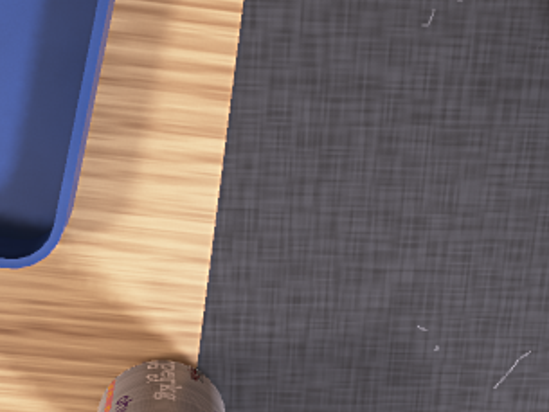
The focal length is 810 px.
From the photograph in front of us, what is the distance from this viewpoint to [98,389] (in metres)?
0.409

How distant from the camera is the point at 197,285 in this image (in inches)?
15.83

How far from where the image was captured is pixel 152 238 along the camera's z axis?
39.4 centimetres

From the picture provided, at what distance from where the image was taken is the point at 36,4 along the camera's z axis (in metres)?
0.359

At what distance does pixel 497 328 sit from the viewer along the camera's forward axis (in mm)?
428

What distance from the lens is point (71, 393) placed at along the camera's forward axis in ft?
1.336

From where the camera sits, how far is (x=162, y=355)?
409mm

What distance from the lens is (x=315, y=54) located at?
38.3 cm
